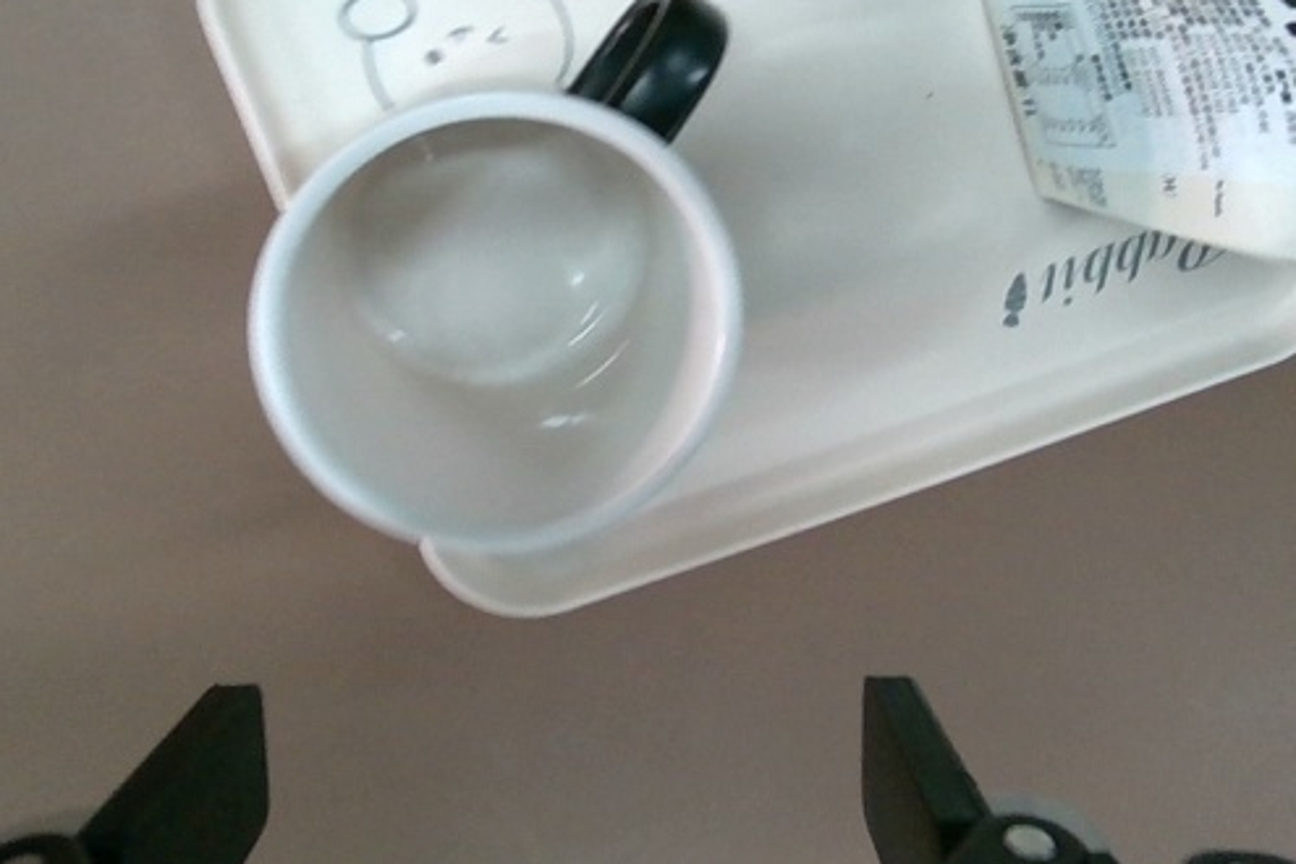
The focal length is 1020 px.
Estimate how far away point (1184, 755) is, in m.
0.39
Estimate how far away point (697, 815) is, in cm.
35.4
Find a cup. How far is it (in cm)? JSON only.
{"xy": [496, 323], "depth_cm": 28.8}
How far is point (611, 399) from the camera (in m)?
0.28
